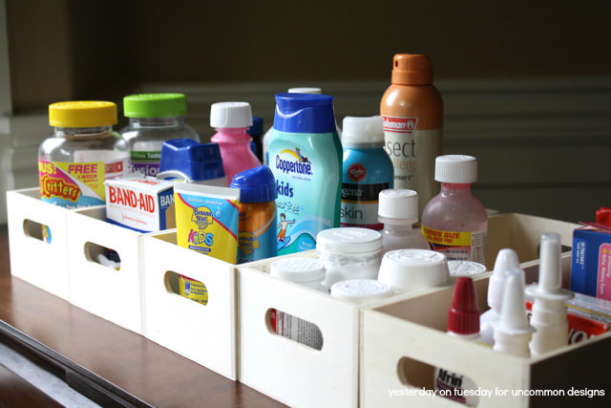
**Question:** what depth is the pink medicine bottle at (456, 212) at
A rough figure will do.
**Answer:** That's 94 cm.

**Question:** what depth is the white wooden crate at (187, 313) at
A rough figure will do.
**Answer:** That's 93 cm.

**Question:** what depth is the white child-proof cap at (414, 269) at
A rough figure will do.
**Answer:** That's 84 cm.

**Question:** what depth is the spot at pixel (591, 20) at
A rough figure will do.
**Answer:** That's 131 cm.

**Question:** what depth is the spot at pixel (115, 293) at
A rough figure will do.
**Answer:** That's 101 cm.

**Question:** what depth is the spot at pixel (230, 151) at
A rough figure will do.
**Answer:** That's 107 cm.

